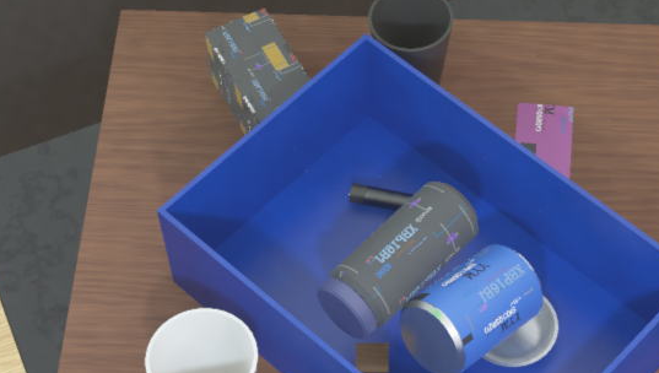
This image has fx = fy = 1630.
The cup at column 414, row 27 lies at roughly 158 cm from the camera.
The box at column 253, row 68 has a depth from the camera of 153 cm.
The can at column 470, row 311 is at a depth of 135 cm.
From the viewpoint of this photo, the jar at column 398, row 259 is 135 cm away.
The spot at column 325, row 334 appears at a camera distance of 145 cm.
